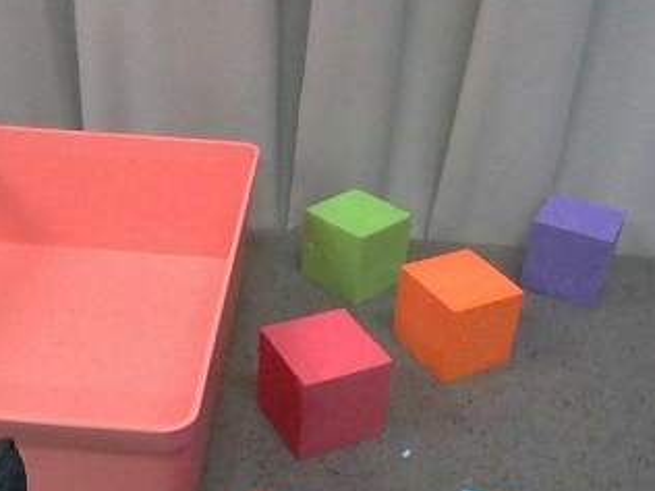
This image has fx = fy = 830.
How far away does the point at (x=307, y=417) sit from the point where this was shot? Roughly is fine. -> ~47 centimetres.
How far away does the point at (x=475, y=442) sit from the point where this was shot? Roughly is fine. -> ~52 centimetres.
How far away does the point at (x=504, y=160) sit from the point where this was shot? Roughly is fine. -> ~72 centimetres.
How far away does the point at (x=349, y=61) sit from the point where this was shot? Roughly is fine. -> ~68 centimetres.
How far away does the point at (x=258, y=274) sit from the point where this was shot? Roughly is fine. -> ~68 centimetres.
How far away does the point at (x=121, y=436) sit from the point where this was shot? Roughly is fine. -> ~35 centimetres.
